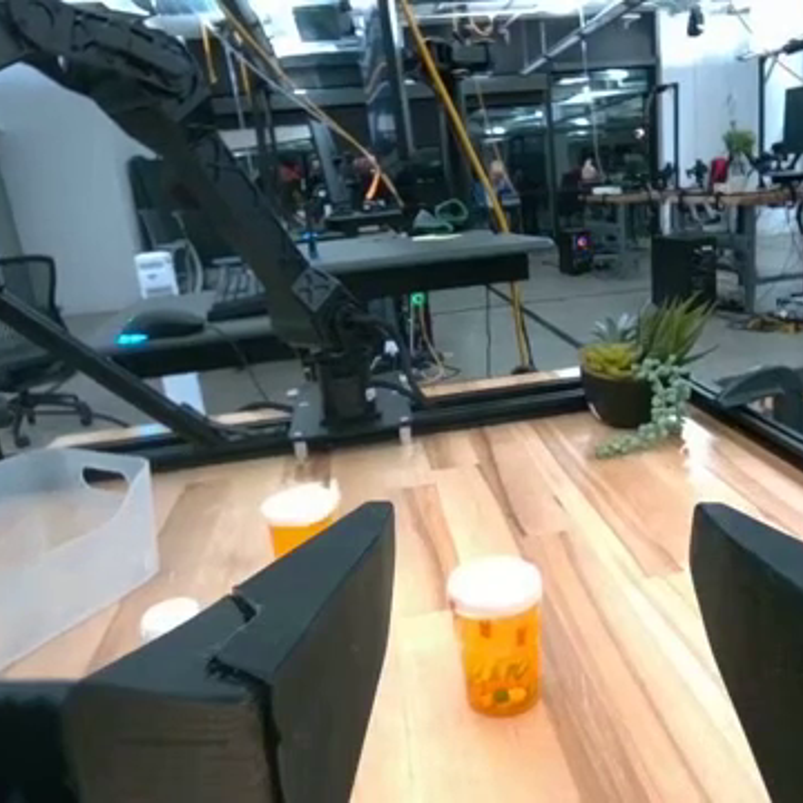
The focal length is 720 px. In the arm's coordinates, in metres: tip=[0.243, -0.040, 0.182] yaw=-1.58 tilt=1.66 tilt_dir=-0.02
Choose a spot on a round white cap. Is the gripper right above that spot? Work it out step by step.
Round white cap: pixel (302, 502)
Spot straight below the gripper: below the image
Offset right in the image ≈ -0.140 m
Offset up in the image ≈ 0.339 m
Image right, in the arm's axes = (cos(yaw), sin(yaw)) = (cos(-1.58), sin(-1.58)) = (-0.009, -1.000)
Image up, in the arm's axes = (-sin(yaw), cos(yaw)) = (1.000, -0.009)
Move = offset right · image right + offset up · image up = -0.140 · (-0.009, -1.000) + 0.339 · (1.000, -0.009) = (0.340, 0.137) m
Goal = tip + move = (0.243, -0.040) + (0.340, 0.137) = (0.583, 0.097) m
Length of the move = √(0.340² + 0.137²) = 0.367 m
Lined up (within 0.02 m)? 0.367 ≥ 0.02, so no
